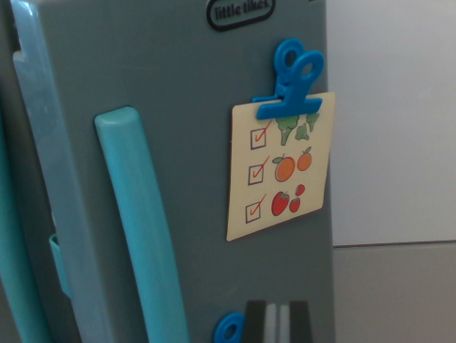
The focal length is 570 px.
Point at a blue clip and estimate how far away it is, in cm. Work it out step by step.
Pixel: (296, 87)
Edge pixels: (278, 118), (311, 50)
Size in pixels = sqrt((311 - 278)^2 + (118 - 50)^2) = 76 px
True size: about 4.1 cm
Depth = focal length * true size / size in pixels = 570 * 4.1 / 76 = 30.8 cm
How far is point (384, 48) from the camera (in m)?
0.545
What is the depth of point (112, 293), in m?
0.259
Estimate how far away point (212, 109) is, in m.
0.282
